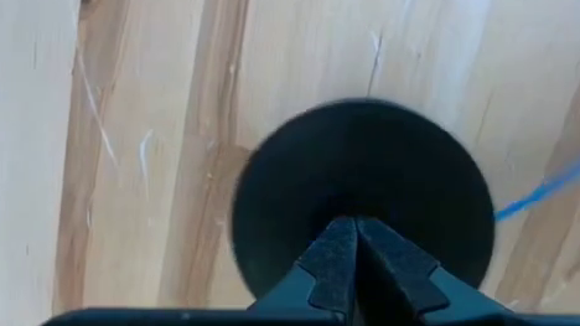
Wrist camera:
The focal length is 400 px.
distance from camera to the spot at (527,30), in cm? Roughly 11.5 centimetres from the viewpoint.
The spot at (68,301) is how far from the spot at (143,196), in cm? It's about 5.3 centimetres.
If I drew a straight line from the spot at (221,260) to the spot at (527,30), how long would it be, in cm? Straight line: 12.2 centimetres.
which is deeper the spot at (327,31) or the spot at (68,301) My answer is the spot at (68,301).
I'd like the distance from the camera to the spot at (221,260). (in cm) Its depth is about 14.1 centimetres.
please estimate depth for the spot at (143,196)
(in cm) I'd say 14.2 centimetres.
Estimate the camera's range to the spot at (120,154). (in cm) It's about 14.2 centimetres away.
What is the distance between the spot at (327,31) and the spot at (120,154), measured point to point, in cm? Just about 8.2 centimetres.
